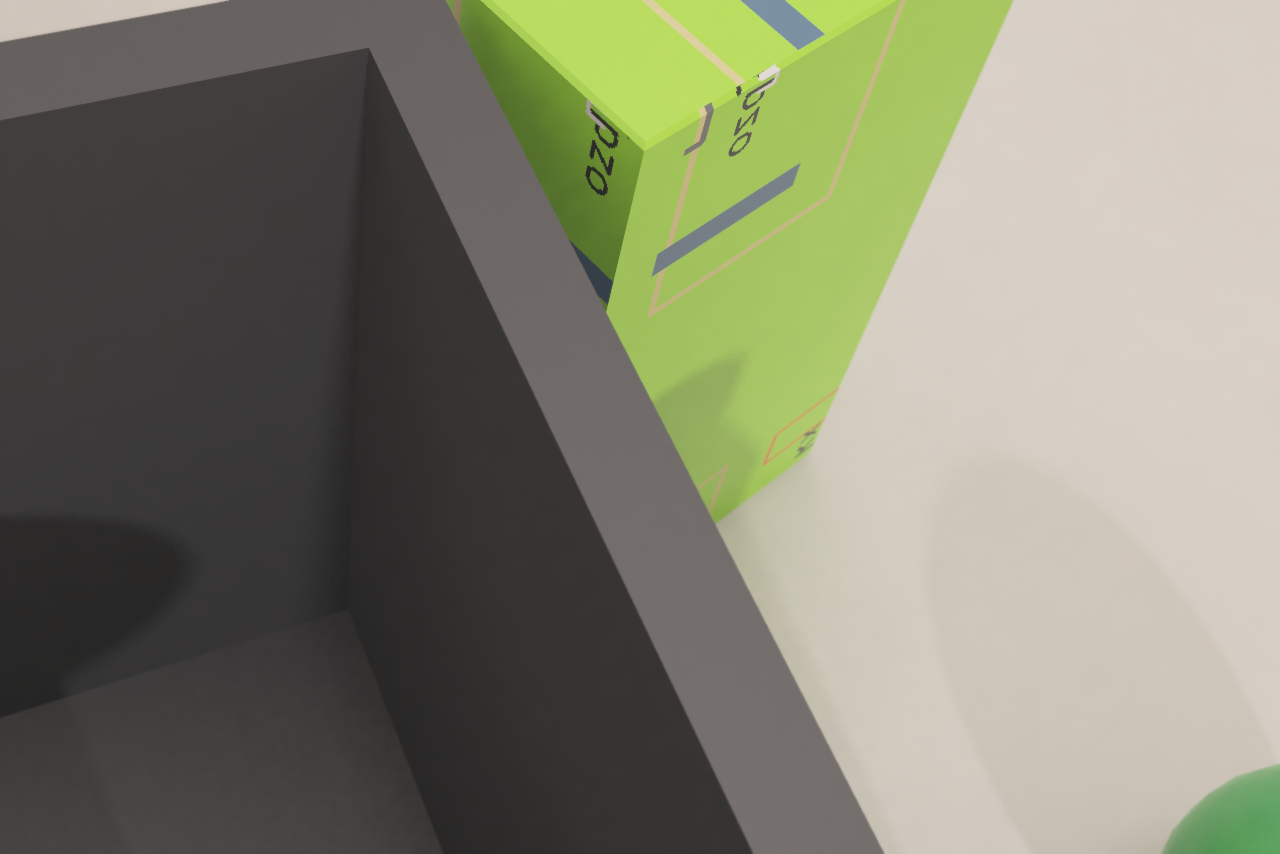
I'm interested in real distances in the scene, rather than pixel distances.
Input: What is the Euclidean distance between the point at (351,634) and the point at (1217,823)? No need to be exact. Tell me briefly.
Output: approx 18 centimetres
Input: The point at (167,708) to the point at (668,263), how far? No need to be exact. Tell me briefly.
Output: About 16 centimetres.
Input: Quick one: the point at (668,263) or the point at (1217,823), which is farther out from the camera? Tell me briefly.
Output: I'd go with the point at (1217,823).
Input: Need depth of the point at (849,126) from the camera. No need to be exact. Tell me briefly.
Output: Close to 28 centimetres.
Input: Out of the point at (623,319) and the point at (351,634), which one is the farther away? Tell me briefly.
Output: The point at (351,634) is the more distant one.
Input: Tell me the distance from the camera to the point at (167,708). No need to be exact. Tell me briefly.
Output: The camera is 35 centimetres from the point at (167,708).
